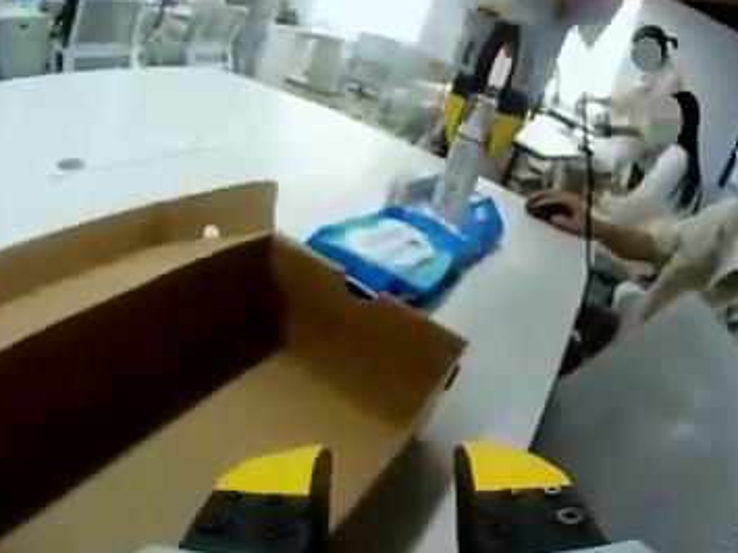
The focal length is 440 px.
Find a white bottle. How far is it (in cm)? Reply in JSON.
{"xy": [454, 190], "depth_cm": 39.4}
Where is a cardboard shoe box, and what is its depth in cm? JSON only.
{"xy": [48, 398], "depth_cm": 16.1}
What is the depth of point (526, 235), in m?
0.703
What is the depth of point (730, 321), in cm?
64.8
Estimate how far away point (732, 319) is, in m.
0.643
